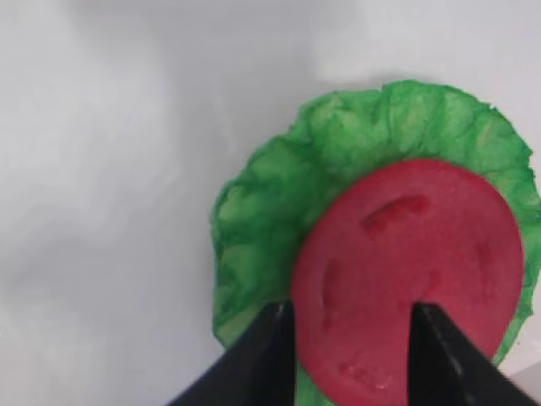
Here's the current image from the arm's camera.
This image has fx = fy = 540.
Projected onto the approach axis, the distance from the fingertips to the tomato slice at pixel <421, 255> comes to 4.4 centimeters.
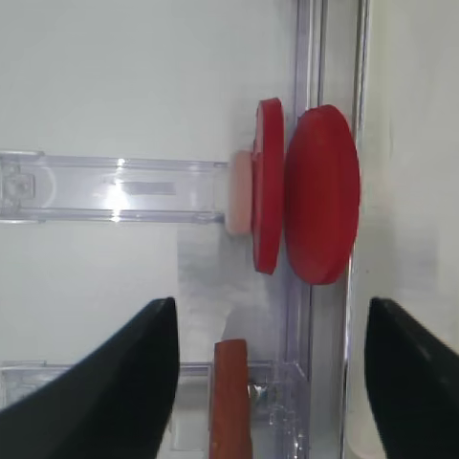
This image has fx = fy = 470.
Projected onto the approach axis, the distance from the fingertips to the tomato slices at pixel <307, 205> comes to 8.6 centimeters.
